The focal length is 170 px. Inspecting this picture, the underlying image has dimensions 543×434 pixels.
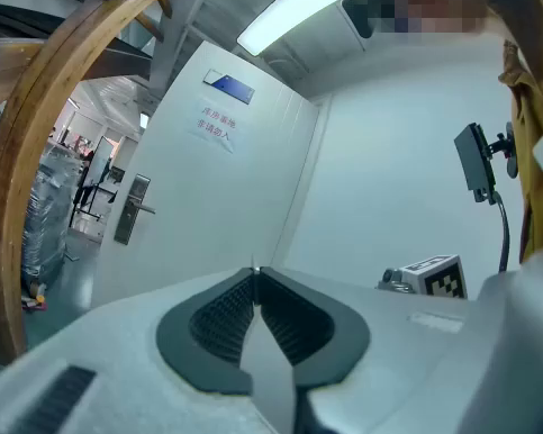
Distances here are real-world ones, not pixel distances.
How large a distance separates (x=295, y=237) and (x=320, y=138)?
0.616 m

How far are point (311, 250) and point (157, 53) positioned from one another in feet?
7.394

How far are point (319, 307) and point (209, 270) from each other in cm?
86.7

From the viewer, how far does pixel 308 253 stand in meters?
0.869

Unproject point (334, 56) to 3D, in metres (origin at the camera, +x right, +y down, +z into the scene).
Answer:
(0.573, -1.280, 1.004)

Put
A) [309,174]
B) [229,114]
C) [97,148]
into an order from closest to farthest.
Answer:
[229,114] → [309,174] → [97,148]

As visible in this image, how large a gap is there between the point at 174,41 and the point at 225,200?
5.199 feet

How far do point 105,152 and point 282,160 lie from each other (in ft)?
11.193

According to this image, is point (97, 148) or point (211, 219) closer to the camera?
point (211, 219)

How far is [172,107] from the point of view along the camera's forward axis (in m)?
0.631

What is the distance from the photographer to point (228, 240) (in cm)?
86.2

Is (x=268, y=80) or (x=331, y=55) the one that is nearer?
(x=268, y=80)

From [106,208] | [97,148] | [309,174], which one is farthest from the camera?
[106,208]

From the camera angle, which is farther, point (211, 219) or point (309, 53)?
point (309, 53)

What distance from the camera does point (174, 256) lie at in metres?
0.748

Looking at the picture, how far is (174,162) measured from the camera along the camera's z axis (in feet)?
2.254

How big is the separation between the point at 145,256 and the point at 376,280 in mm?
1004

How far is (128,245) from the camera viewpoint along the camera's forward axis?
2.101ft

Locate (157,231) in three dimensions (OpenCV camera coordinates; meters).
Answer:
(-0.527, 0.082, 0.698)

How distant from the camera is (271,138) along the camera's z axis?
2.920 feet

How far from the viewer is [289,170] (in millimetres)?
966

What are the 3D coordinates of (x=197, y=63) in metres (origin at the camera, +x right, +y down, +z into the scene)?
(-0.384, -0.823, 0.631)

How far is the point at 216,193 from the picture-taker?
0.800 m
